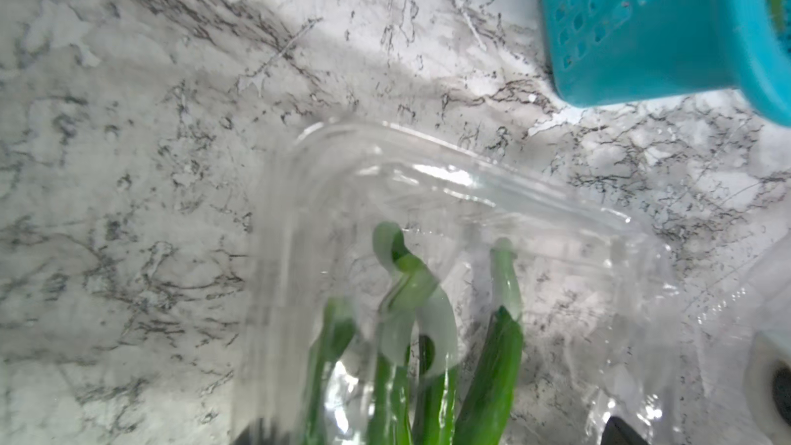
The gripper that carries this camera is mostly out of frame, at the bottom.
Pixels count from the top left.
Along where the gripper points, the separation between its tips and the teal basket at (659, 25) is 7.1 cm.
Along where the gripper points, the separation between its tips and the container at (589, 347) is 9.0 cm.
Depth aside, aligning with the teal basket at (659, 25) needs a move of 7.8 cm to the right and 9.9 cm up.
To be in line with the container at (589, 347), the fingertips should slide 9.6 cm to the right.
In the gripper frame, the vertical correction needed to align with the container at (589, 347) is 5.5 cm down.
